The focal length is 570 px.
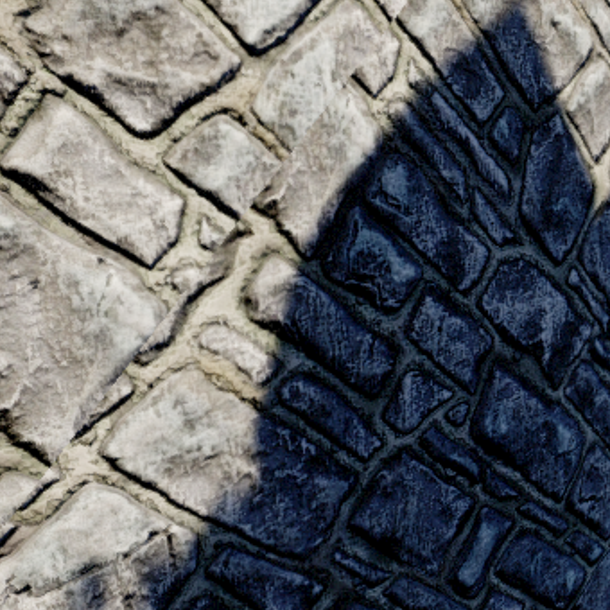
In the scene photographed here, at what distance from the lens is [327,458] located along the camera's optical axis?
10.4 ft

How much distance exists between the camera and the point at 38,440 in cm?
243

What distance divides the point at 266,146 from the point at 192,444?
1.38 m

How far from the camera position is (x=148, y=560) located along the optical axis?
111 inches

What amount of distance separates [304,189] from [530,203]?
1673 mm

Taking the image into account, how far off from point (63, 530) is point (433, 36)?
2.87 metres

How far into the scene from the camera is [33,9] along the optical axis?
6.70ft

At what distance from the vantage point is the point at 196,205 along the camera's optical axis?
2.49m

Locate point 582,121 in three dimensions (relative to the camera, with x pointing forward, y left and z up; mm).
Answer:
(3626, -1923, 1276)

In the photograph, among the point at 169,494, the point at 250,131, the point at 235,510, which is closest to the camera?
the point at 250,131

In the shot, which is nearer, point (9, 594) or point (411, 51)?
point (9, 594)

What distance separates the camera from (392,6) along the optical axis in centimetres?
270

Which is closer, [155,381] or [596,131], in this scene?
[155,381]

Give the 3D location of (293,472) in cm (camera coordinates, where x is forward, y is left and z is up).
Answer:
(309, 3, -82)

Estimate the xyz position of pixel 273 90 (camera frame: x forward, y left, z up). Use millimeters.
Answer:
(2518, 134, 978)

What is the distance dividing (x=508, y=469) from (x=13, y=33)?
371cm

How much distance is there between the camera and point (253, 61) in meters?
2.45

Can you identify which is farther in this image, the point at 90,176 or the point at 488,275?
the point at 488,275

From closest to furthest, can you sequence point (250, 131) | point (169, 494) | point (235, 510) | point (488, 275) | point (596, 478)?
point (250, 131)
point (169, 494)
point (235, 510)
point (488, 275)
point (596, 478)

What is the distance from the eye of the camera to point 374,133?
2.86 m

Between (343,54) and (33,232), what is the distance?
1547 millimetres

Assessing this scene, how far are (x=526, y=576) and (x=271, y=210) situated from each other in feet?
11.1

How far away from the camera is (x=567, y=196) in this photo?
12.2 feet
